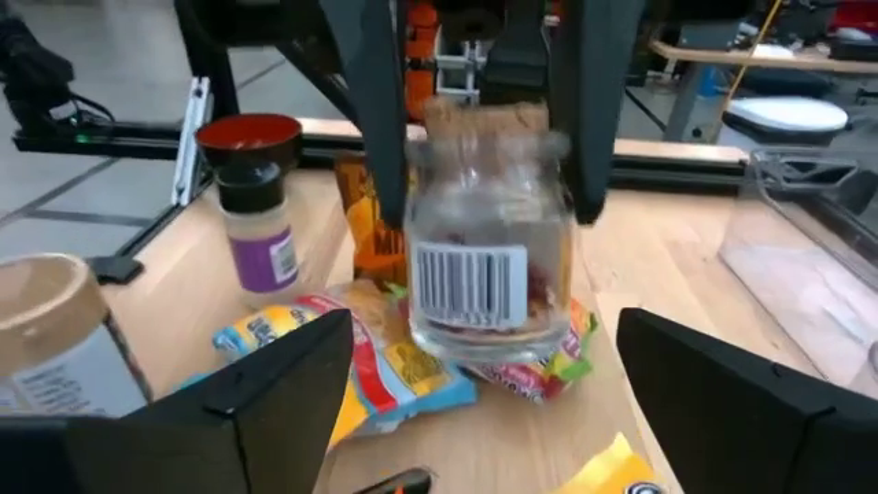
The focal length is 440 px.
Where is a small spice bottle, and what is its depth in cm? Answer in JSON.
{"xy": [248, 183], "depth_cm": 29.6}
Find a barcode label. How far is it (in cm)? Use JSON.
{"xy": [468, 288], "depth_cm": 9.4}
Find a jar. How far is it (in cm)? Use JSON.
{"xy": [489, 217], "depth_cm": 9.1}
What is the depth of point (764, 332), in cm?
35.6
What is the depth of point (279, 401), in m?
0.069
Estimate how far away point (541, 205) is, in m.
0.092
